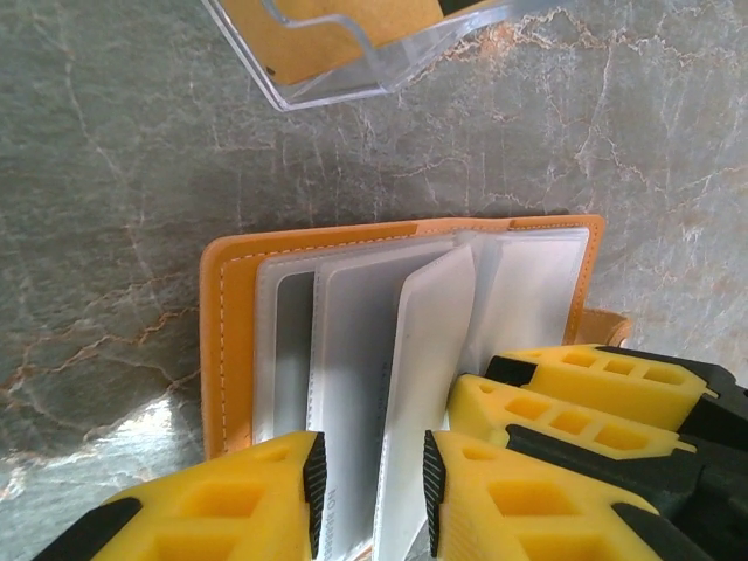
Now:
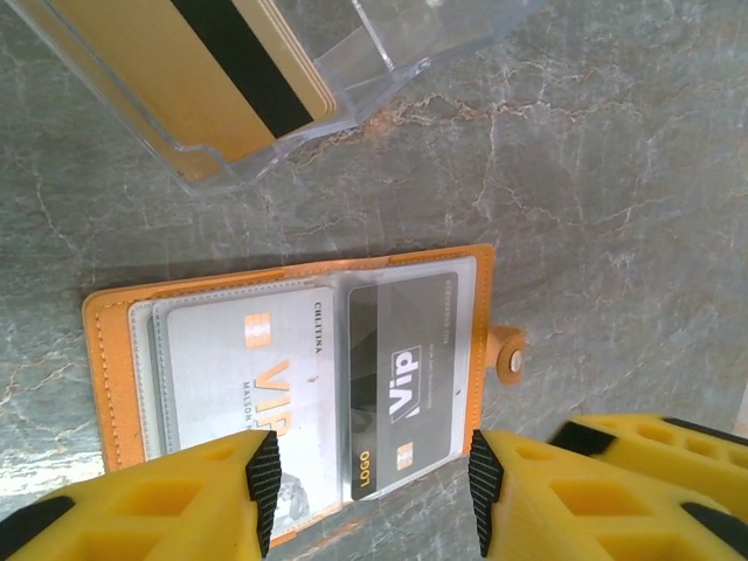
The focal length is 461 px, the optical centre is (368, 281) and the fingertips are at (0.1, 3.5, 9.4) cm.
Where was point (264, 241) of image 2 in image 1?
[358, 181]
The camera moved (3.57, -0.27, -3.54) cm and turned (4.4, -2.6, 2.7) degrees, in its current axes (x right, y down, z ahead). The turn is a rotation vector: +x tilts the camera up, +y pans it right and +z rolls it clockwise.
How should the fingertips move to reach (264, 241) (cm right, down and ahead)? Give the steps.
Same point in image 1: (358, 181)
Lens distortion: small
Corrected for the turn = (358, 181) rotated by (-4.4, 2.6, -2.7) degrees = (375, 218)
Shift in x = 375 - 264 = 111 px
Pixels from centre = 375 - 368 = 7 px
Depth = (focal length × move right - pixels from centre × move ahead) / shift = (461 × 3.57 - 7 × (-3.54)) / 111 = (1645.77 - (-24.78)) / 111 = 1670.55 / 111 = 15.0 cm
Right of the camera = (x - centre x) × depth / focal length = (264 - 368) × 15.0 / 461 = -3.4 cm
Down from the camera = (y - centre y) × depth / focal length = (241 - 281) × 15.0 / 461 = -1.3 cm
Offset = (right, down, depth) - fingertips = (-3.4, -1.3, 15.0) - (0.1, 3.5, 9.4) = (-3.5, -4.8, 5.6) cm
Between the fingers? no
